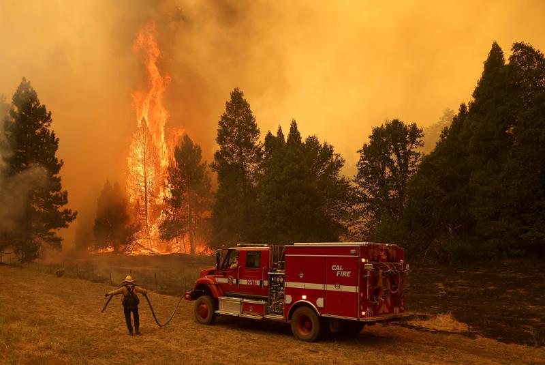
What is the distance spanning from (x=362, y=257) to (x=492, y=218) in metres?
21.3

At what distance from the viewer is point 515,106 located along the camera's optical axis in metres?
29.7

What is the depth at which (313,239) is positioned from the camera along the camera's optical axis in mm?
39906

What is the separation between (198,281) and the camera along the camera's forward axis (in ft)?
55.8

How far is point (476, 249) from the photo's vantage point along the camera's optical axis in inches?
1197

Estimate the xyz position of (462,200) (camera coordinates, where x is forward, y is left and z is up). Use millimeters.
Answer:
(33406, -15685, -1464)

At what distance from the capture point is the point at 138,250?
68312 mm

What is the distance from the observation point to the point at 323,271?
13352mm

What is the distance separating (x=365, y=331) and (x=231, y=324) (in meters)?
5.48

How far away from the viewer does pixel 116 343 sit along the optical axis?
40.8ft

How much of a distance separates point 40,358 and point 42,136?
3741 cm

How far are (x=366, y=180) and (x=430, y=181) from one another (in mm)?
7532

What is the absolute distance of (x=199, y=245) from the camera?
232 ft

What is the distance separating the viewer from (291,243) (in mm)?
40031

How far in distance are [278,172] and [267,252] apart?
26357mm

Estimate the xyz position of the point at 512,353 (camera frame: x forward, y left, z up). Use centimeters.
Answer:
(1227, -729, -517)

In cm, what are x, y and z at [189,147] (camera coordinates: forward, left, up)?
(6412, 1324, 562)

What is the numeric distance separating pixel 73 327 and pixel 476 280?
23155mm

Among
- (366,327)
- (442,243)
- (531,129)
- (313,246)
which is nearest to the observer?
(313,246)

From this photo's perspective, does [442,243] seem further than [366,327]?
Yes

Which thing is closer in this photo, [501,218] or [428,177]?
[501,218]

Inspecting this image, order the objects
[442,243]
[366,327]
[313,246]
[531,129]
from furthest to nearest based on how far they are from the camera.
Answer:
1. [442,243]
2. [531,129]
3. [366,327]
4. [313,246]

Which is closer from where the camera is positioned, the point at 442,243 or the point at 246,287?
the point at 246,287
